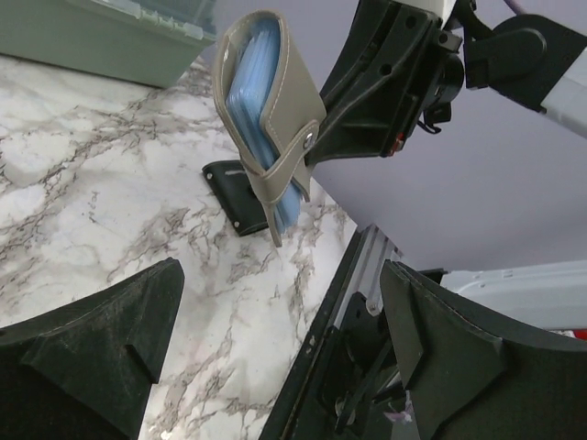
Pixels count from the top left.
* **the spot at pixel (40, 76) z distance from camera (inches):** 15
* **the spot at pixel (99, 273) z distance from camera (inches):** 12
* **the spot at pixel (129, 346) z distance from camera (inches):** 4
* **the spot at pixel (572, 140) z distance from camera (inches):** 21
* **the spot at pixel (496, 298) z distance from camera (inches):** 14
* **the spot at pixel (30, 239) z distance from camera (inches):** 11
